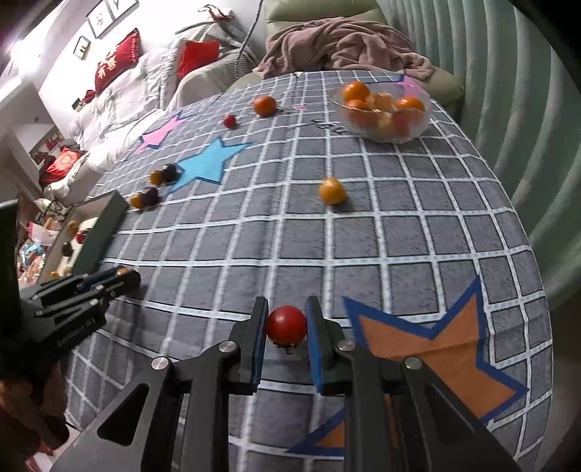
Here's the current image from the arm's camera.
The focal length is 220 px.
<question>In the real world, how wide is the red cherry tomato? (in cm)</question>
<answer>2.1 cm</answer>
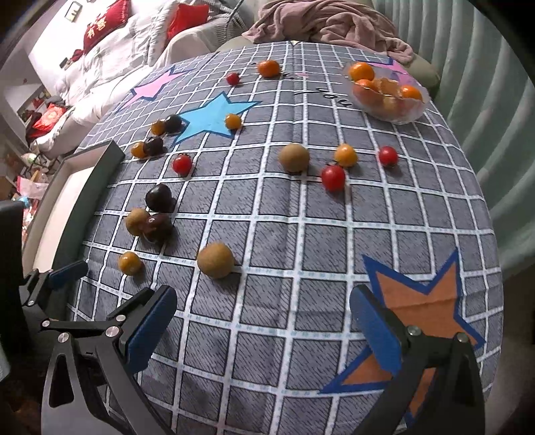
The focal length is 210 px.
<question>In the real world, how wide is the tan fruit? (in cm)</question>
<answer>2.7 cm</answer>
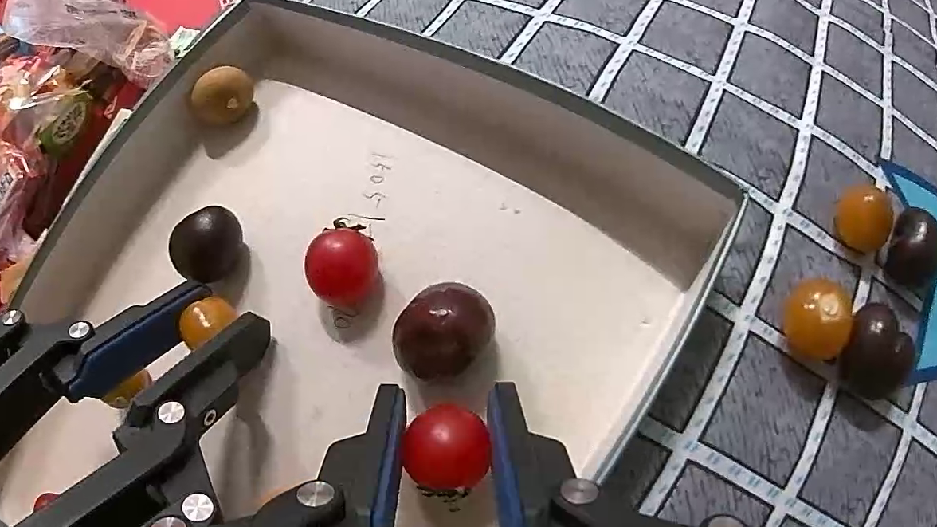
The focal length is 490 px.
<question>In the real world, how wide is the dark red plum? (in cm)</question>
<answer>2.8 cm</answer>
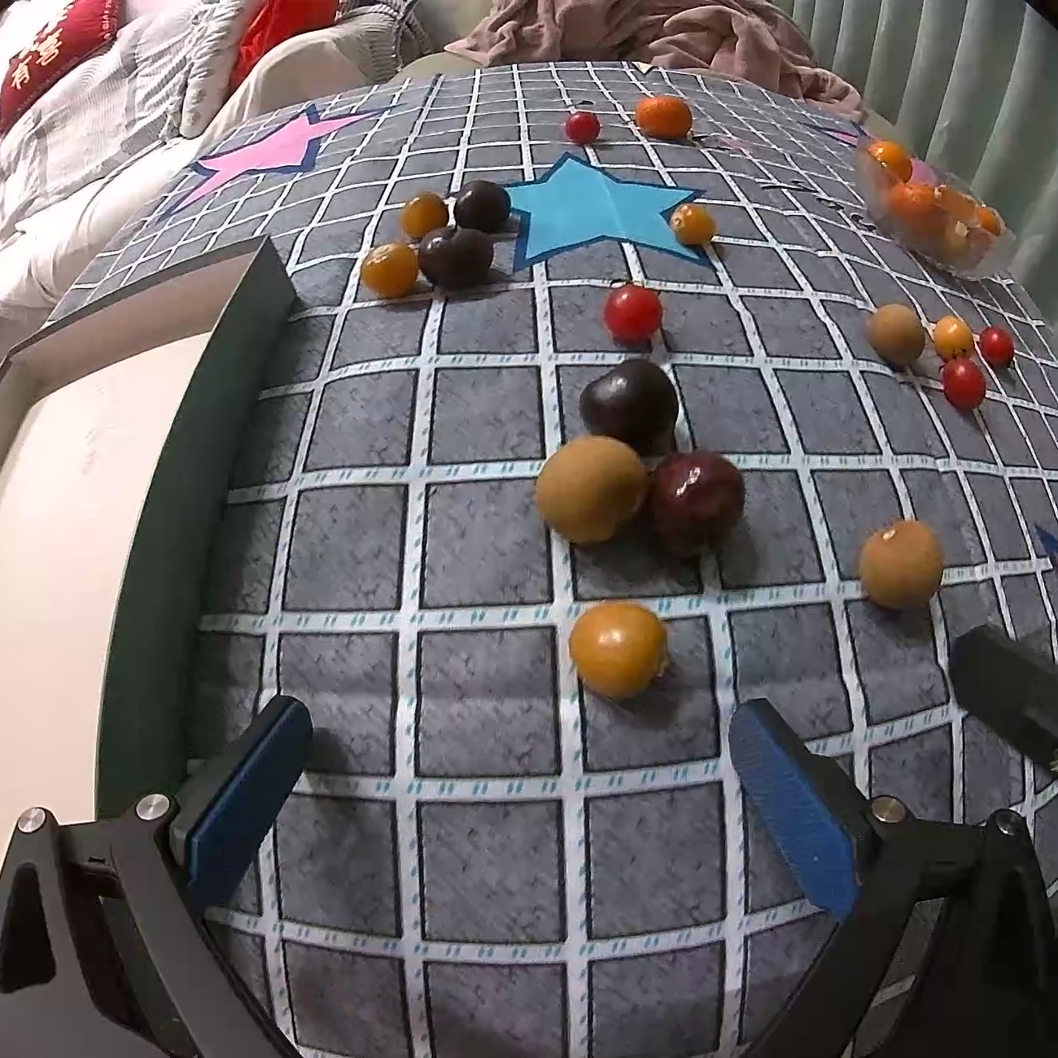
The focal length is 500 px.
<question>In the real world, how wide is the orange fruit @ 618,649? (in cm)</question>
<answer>2.2 cm</answer>
